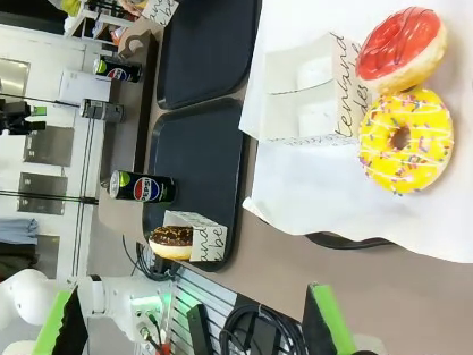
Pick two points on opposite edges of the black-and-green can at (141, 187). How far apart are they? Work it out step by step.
Physical span: about 11.8 cm
Edges: (109, 183), (174, 191)
Apparent span = sqrt((174 - 109)^2 + (191 - 183)^2) = 65 px
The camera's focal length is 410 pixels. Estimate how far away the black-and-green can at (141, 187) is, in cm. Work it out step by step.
Depth = focal length * physical span / apparent span = 410 * 11.8 / 65 = 74.4 cm
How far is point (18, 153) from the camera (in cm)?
401.9
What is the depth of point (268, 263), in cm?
50.1
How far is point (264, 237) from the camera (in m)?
0.51
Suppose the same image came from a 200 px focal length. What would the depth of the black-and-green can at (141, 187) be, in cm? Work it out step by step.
Depth = focal length * physical span / apparent span = 200 * 11.8 / 65 = 36.3 cm
